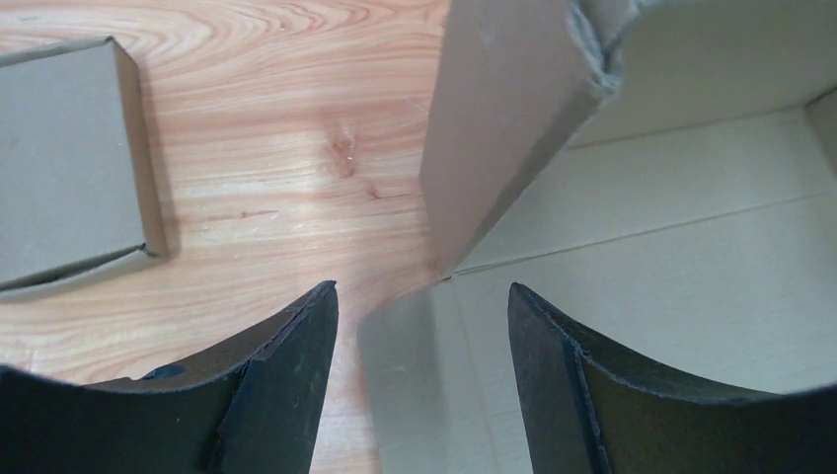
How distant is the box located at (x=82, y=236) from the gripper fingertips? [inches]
7.3 inches.
